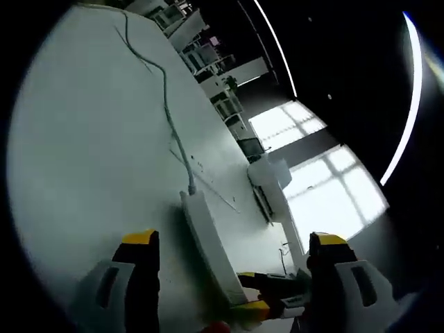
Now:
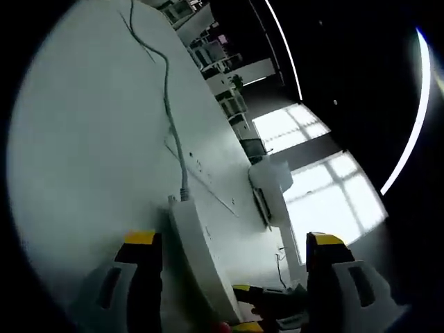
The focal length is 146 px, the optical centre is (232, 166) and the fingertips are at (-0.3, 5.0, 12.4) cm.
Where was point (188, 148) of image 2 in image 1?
[189, 151]
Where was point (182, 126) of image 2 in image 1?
[183, 131]
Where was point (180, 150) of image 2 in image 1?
[184, 154]
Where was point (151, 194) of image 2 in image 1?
[159, 194]
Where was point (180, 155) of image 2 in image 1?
[185, 159]
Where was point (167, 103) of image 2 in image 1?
[167, 111]
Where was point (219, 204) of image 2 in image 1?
[221, 201]
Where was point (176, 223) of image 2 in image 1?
[191, 216]
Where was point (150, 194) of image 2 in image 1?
[158, 194]
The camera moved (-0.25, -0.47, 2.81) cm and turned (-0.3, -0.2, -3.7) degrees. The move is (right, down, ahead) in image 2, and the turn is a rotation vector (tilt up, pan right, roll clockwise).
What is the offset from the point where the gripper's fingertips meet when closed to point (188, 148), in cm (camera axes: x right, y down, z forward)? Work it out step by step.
Match in image 1: (189, 151)
Lens distortion: small
Corrected for the turn = (189, 151) rotated by (0.3, 0.2, 3.7) degrees = (191, 148)
Shift in x = 191 - 188 = 3 px, too small to triangulate
Depth by eye: about 27.5 cm
Right of the camera: about -8.6 cm
Down from the camera: about -3.5 cm
Offset = (right, down, depth) - fingertips = (-8.6, -3.5, 27.5) - (-0.3, 5.0, 12.4) = (-8.3, -8.5, 15.1) cm
Would the fingertips close on that exact spot? no
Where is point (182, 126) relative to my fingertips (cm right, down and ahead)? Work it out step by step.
Match in image 1: (183, 131)
Lens distortion: small
Corrected for the turn = (183, 131) rotated by (0.3, 0.2, 3.7) degrees = (186, 127)
Shift in x = 186 - 182 = 4 px, too small to triangulate
Depth by eye: about 28.4 cm
Right of the camera: about -10.3 cm
Down from the camera: about -8.2 cm
Offset = (right, down, depth) - fingertips = (-10.3, -8.2, 28.4) - (-0.3, 5.0, 12.4) = (-10.0, -13.2, 16.0) cm
Would the fingertips close on that exact spot? no
